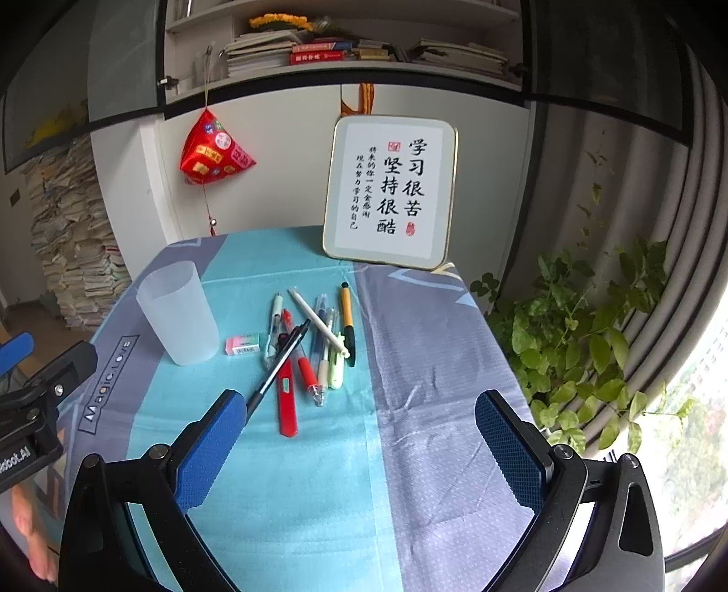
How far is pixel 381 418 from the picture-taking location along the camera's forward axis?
0.755 feet

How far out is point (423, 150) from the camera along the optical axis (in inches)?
14.34

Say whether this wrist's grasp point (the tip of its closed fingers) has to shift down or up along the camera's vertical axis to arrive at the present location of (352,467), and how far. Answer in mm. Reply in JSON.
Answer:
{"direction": "down", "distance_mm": 87}

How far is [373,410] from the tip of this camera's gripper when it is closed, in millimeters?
120

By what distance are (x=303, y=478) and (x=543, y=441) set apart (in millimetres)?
181

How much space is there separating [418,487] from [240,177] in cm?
76.8

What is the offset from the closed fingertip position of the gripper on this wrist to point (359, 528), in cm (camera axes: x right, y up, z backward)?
(-0.3, -12.0, -2.8)

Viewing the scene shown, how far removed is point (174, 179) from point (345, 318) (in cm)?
71.2

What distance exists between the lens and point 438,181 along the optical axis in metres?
0.372

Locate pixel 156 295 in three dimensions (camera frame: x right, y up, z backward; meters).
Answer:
(-0.226, 0.017, -0.248)

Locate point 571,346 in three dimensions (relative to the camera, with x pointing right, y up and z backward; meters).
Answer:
(0.423, -0.071, -0.447)

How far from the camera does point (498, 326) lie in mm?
583

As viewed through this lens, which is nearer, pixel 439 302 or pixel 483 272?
pixel 439 302

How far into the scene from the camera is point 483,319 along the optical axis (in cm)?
32.9

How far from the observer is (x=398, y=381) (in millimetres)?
262

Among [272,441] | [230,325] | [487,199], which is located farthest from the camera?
[487,199]

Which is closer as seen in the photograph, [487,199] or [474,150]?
[474,150]

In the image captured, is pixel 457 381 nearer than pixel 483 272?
Yes

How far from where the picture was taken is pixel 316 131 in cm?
58.4

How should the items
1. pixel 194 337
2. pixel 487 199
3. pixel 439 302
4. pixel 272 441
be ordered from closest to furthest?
1. pixel 272 441
2. pixel 194 337
3. pixel 439 302
4. pixel 487 199

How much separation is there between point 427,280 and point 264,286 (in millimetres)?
233

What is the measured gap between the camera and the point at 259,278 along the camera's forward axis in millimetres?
401

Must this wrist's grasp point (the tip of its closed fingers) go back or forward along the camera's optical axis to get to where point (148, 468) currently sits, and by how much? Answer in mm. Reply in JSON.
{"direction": "back", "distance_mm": 77}

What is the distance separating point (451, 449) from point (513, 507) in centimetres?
7.7

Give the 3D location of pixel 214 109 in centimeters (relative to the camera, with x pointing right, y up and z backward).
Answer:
(-37.8, 51.6, -50.2)

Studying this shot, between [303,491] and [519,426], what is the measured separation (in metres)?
0.173

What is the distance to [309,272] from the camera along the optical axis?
1.342 ft
